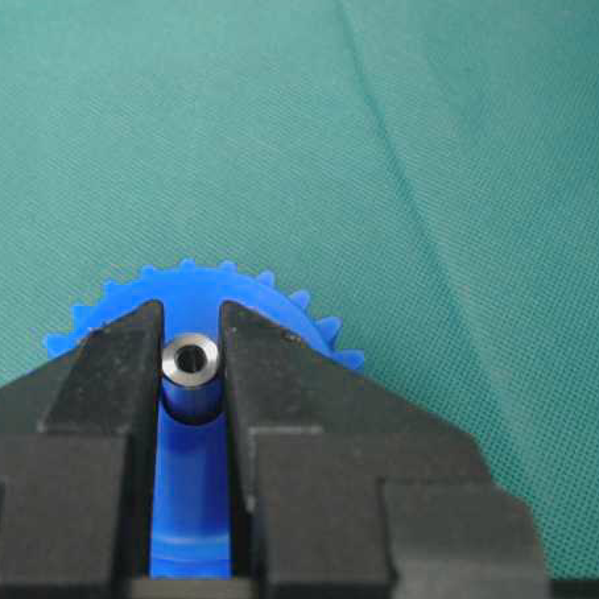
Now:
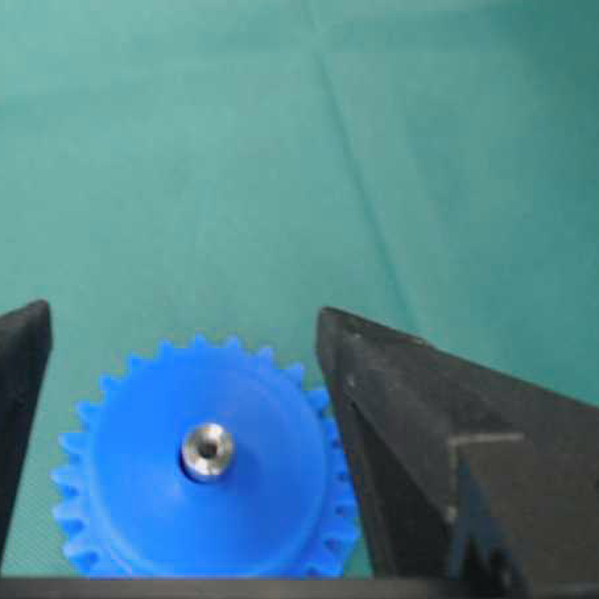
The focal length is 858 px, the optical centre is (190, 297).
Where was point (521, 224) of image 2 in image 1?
[552, 145]
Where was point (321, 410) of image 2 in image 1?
[329, 342]
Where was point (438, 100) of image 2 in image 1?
[458, 11]
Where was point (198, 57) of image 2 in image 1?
out of view
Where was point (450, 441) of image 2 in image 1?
on the gripper
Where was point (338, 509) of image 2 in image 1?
hidden
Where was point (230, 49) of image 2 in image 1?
out of view
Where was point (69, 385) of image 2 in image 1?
[39, 321]
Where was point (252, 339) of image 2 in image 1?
[248, 270]
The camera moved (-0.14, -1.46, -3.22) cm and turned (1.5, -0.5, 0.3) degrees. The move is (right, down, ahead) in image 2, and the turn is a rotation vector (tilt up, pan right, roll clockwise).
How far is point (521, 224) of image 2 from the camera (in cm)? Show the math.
Match in image 1: (552, 145)
Lens distortion: small
With the camera's turn undone = (552, 145) rotated by (-1.5, 0.5, -0.3) degrees = (559, 166)
Disparity in y = 166 − 224 = -58 px
Pixels from centre = 166 − 297 = -131 px
Depth = (focal length × move down − pixels from centre × move ahead) ÷ disparity = (858 × (-1.46) − (-131) × (-3.22)) ÷ (-58) = (-1252.68 − 421.82) ÷ (-58) = -1674.5 ÷ (-58) = 28.9 cm
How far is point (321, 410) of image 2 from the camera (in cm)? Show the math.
Match in image 1: (329, 342)
Lens distortion: small
With the camera's turn undone = (329, 342) rotated by (-1.5, 0.5, -0.3) degrees = (337, 364)
Disparity in y = 364 − 410 = -46 px
Pixels from centre = 364 − 297 = 67 px
Depth = (focal length × move down − pixels from centre × move ahead) ÷ disparity = (858 × (-1.46) − 67 × (-3.22)) ÷ (-46) = (-1252.68 − (-215.74)) ÷ (-46) = -1036.94 ÷ (-46) = 22.5 cm
